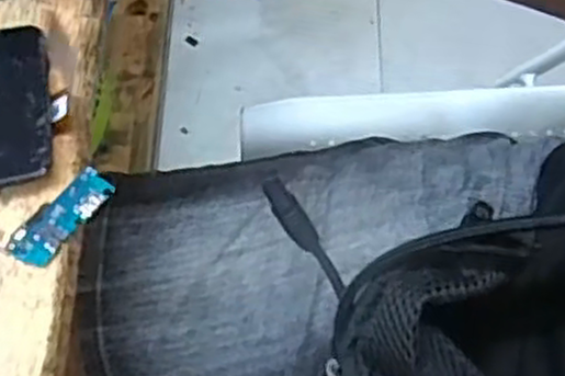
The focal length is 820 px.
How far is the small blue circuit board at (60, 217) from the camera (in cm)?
33.2
